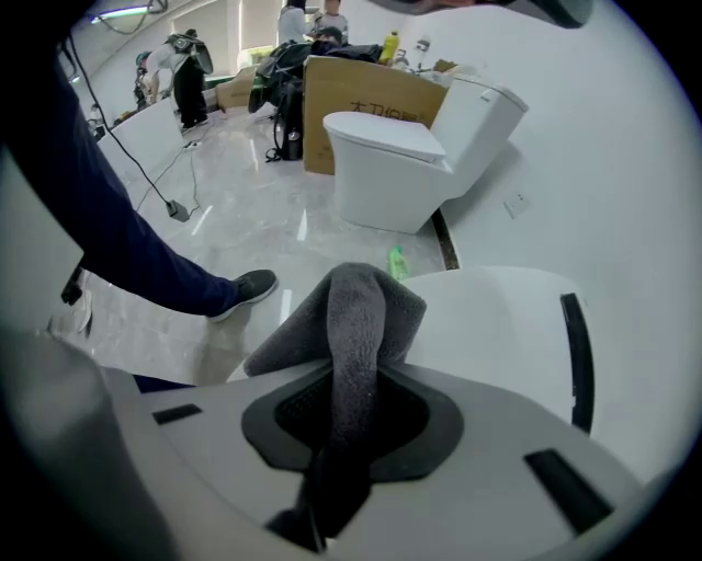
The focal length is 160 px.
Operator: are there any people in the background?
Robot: yes, a few near the back
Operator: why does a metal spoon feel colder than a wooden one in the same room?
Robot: metal conducts heat away from your hand faster than wood does.
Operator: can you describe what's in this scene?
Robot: it's a fisheye view of a bright room with a shiny pale floor, where a gripper holds a dark grey cloth over a smooth white surface. a white toilet stands next to a big cardboard box, and someone's leg in dark trousers comes in from the left. a few people and some bags are in the background.
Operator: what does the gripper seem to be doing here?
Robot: it looks like it's wiping a white surface with a grey cloth.
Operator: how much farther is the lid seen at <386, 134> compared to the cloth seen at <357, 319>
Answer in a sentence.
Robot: Depth difference is 33.2 centimeters.
